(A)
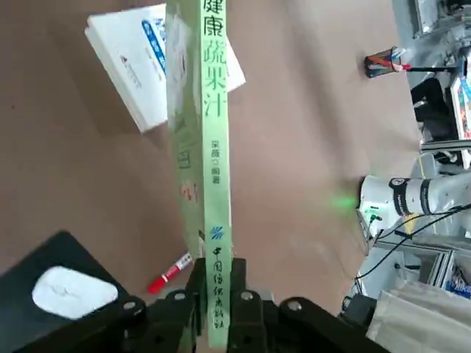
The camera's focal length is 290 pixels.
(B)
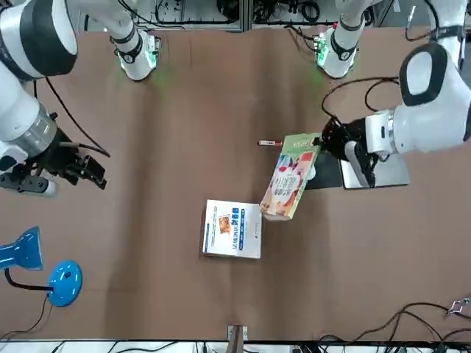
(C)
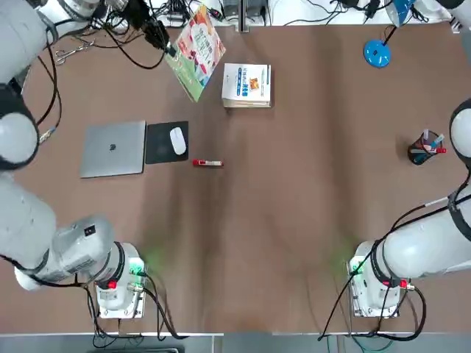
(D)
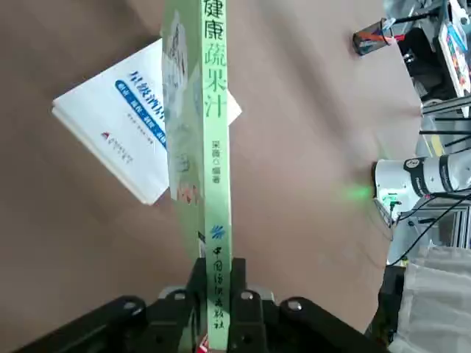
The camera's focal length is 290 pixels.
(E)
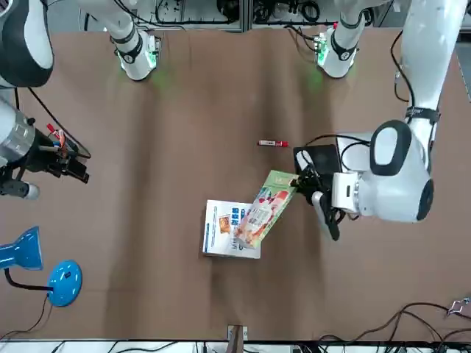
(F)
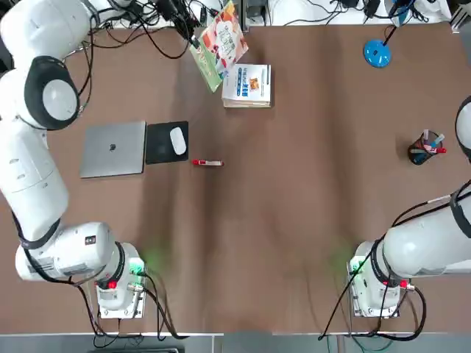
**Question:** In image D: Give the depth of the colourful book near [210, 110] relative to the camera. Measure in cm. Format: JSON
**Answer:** {"value_cm": 12.3}

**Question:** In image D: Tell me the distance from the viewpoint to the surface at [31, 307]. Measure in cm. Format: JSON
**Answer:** {"value_cm": 33.2}

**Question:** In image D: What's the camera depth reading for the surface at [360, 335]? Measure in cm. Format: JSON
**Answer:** {"value_cm": 8.7}

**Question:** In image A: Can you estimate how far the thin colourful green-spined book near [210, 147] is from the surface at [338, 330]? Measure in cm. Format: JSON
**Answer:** {"value_cm": 8.5}

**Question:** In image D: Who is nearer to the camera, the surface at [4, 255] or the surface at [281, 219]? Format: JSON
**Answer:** {"value": "surface at [4, 255]"}

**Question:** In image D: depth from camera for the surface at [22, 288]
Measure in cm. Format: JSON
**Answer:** {"value_cm": 32.8}

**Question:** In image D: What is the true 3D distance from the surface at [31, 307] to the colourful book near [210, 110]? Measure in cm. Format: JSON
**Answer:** {"value_cm": 35.9}

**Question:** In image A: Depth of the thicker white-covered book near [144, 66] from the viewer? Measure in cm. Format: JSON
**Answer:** {"value_cm": 44.8}

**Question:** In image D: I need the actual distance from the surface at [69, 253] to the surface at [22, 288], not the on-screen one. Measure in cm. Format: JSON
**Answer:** {"value_cm": 5.8}

